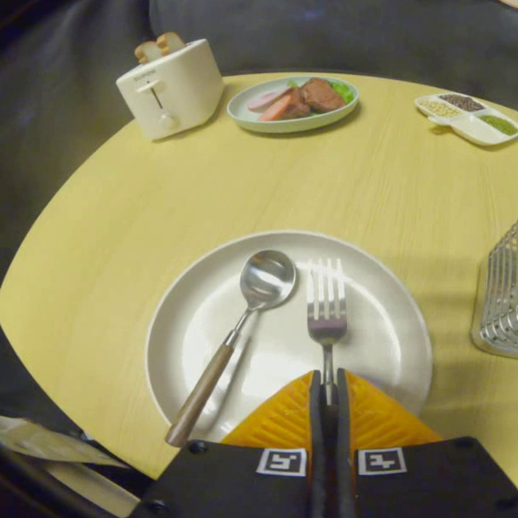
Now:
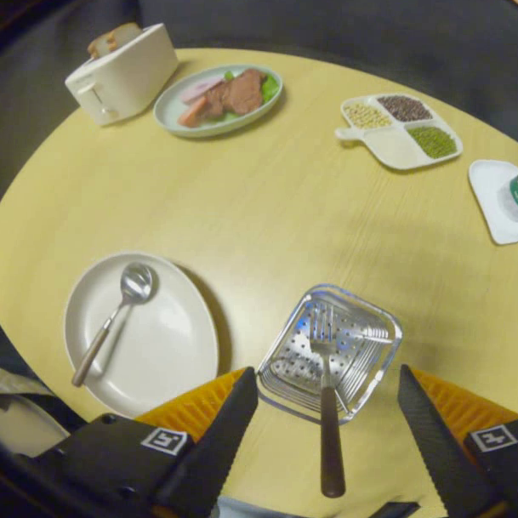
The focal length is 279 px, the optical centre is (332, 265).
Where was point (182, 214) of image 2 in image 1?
[305, 199]
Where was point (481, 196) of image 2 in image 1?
out of view
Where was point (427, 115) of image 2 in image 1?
[481, 106]
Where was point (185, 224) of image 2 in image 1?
[314, 208]
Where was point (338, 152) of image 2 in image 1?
[433, 137]
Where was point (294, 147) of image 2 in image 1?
[395, 136]
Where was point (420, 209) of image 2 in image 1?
out of view
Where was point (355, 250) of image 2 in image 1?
[496, 211]
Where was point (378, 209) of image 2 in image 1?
[493, 177]
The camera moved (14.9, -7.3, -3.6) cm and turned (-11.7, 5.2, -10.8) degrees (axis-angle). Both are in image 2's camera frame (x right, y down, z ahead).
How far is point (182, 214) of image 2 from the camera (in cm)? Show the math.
Same point in image 1: (305, 199)
Lens distortion: too large to triangulate
Depth ≈ 30.0 cm
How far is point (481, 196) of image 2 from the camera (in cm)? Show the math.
Same point in image 1: out of view, so can't triangulate
Depth ≈ 32.9 cm
